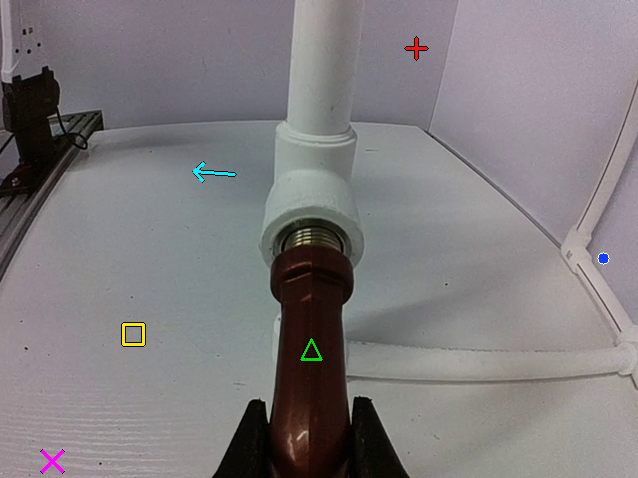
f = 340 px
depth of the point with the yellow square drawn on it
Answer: 24.4 centimetres
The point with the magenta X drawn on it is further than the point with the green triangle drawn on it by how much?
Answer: 5.5 centimetres
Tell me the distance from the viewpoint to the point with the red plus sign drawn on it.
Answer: 65.3 centimetres
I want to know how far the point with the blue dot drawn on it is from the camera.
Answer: 37.1 centimetres
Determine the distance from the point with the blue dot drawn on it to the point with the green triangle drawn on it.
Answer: 50.3 centimetres
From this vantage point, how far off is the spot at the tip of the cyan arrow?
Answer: 46.5 centimetres
